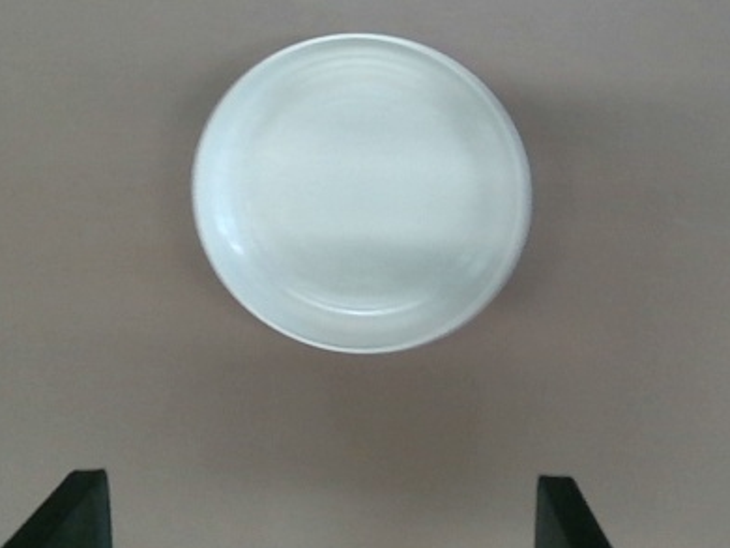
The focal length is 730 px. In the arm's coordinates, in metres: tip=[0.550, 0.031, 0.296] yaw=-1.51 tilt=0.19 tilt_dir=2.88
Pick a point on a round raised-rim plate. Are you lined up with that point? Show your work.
Round raised-rim plate: pixel (362, 176)
Where the gripper would land: (383, 182)
Error right in the picture ≈ -0.013 m
Error up in the picture ≈ 0.004 m
Picture right, in the arm's axes = (cos(yaw), sin(yaw)) = (cos(-1.51), sin(-1.51)) = (0.061, -0.998)
Picture up, in the arm's axes = (-sin(yaw), cos(yaw)) = (0.998, 0.061)
Move = error right · picture right + error up · picture up = -0.013 · (0.061, -0.998) + 0.004 · (0.998, 0.061) = (0.003, 0.013) m
Target = tip + move = (0.550, 0.031) + (0.003, 0.013) = (0.553, 0.044) m
Distance to move = √(0.003² + 0.013²) = 0.013 m
Lined up (within 0.02 m)? 0.013 < 0.02, so yes
